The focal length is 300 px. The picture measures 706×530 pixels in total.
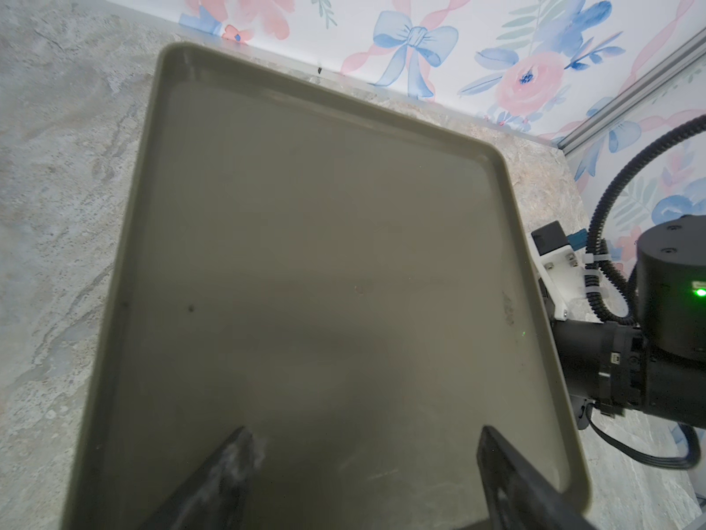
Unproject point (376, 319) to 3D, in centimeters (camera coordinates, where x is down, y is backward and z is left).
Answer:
(2.3, -13.2, -1.1)

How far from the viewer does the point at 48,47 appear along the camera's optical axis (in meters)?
0.326

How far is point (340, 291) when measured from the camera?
0.131 meters

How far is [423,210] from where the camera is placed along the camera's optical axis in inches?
6.52

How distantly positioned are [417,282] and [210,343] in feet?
0.306

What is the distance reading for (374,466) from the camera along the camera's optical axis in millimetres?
112

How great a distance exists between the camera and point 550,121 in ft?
2.167

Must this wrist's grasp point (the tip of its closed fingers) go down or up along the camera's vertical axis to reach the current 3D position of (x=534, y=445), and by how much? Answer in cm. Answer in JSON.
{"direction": "down", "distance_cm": 3.1}

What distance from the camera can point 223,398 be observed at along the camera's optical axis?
0.102 m

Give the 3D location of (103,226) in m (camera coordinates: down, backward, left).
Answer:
(-0.033, -0.288, 0.230)

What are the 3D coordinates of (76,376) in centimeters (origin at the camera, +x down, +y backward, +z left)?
(8.3, -24.4, 21.8)

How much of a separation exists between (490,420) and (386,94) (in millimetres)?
512

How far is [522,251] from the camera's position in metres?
0.180

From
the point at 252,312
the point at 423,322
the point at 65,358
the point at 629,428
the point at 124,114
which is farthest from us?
the point at 629,428

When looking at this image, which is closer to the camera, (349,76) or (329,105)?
(329,105)

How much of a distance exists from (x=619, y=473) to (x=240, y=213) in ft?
2.042

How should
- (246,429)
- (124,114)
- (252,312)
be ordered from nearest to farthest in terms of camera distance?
(246,429), (252,312), (124,114)

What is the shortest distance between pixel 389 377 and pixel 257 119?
0.128 meters

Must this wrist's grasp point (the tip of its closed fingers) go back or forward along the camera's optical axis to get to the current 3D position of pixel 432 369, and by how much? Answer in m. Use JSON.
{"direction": "forward", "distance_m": 0.039}

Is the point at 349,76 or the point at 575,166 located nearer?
the point at 349,76

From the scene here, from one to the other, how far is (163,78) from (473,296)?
0.562ft

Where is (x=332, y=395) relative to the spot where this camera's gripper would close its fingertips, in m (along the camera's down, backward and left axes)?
(-0.004, -0.021, 0.013)

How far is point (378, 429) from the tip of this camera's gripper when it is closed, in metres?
0.025

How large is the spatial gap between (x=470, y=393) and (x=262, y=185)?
131 millimetres

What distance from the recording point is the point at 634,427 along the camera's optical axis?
466 millimetres

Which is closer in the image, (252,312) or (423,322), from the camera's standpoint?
(252,312)

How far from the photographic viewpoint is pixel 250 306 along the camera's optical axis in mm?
115
